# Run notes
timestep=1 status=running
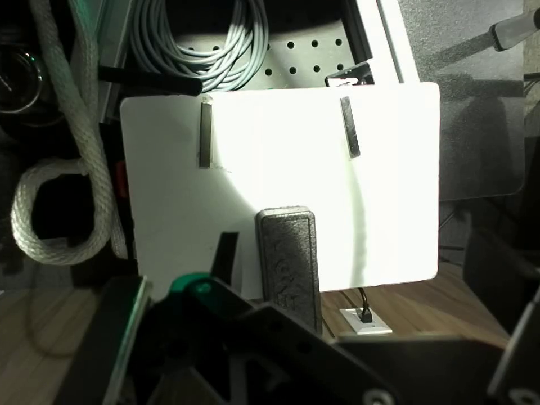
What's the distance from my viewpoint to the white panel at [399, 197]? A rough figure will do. 406 millimeters
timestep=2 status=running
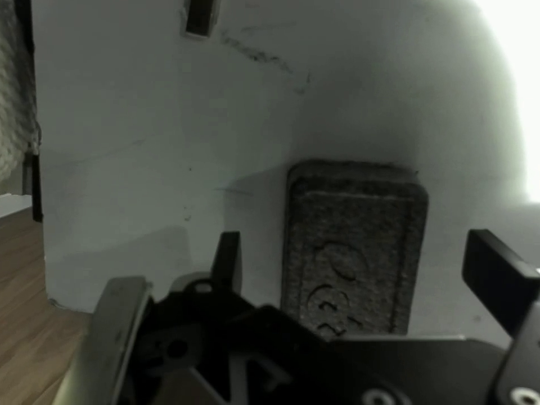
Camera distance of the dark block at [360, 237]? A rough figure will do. 156 millimeters
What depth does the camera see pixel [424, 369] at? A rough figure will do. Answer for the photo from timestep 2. 86 millimeters
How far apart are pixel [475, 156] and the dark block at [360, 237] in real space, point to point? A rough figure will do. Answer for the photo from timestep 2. 58 millimeters
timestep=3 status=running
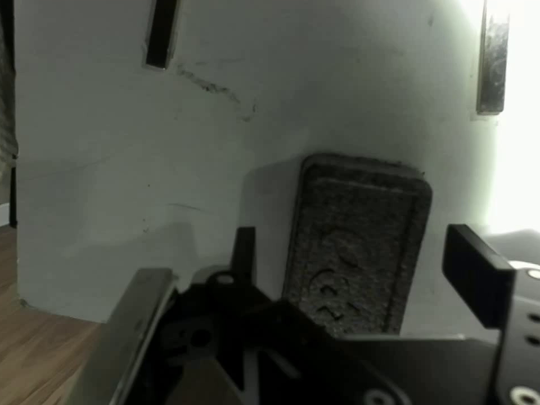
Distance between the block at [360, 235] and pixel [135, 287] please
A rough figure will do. 95 millimeters
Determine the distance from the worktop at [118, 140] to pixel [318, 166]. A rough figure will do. 96 millimeters
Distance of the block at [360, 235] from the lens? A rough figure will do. 170 millimeters
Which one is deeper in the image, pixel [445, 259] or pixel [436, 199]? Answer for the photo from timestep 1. pixel [445, 259]
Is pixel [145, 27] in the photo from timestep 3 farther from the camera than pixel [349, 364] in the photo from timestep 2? yep
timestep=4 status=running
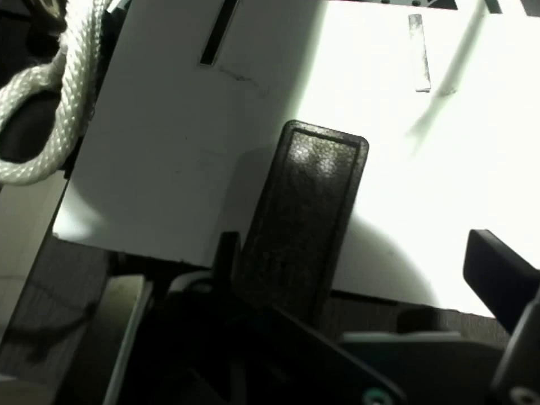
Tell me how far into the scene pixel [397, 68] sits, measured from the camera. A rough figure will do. 269 millimeters
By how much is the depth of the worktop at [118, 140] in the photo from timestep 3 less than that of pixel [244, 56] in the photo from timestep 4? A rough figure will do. 88 millimeters
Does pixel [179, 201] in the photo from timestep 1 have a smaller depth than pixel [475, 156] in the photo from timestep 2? nope
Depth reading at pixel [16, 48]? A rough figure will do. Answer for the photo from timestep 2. 189 millimeters
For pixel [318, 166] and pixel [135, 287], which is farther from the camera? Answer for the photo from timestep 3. pixel [318, 166]
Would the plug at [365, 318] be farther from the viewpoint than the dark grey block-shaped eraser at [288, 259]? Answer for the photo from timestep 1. yep
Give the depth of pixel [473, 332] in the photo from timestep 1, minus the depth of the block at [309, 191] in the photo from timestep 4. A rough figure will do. 725 millimeters
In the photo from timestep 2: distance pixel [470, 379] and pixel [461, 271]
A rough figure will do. 89 millimeters
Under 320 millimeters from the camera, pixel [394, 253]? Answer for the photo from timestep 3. yep
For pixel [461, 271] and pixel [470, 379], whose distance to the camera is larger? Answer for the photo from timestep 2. pixel [461, 271]
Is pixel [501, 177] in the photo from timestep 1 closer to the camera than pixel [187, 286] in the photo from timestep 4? nope
